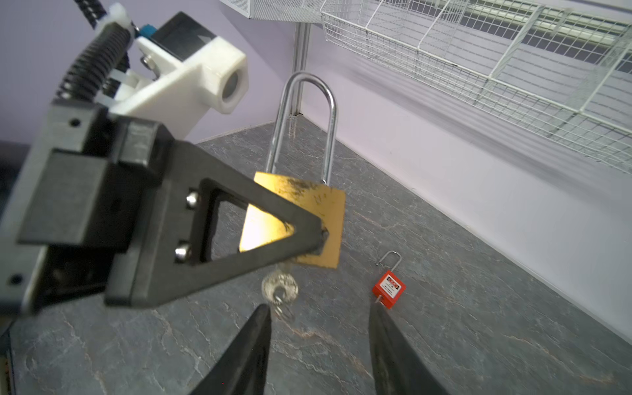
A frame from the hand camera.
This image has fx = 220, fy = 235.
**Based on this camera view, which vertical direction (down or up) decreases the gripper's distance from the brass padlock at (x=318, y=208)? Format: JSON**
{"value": "up"}

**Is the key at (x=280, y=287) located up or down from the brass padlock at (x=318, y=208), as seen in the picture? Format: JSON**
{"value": "down"}

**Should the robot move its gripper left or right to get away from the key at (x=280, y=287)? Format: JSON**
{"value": "right"}

